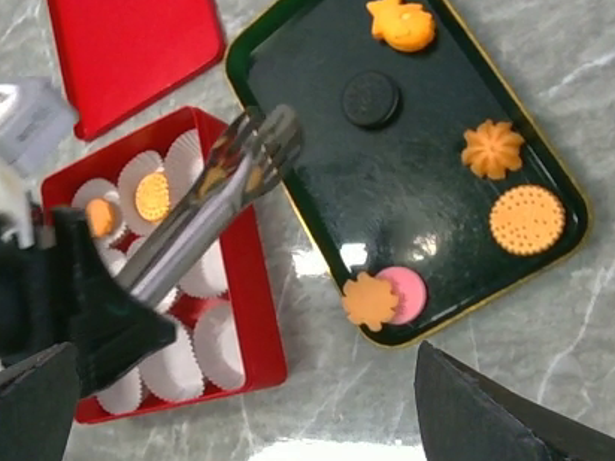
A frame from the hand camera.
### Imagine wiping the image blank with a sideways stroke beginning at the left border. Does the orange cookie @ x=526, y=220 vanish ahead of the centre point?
No

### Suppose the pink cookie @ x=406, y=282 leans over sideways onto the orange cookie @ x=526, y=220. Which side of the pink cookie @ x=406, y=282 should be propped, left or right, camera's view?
Right

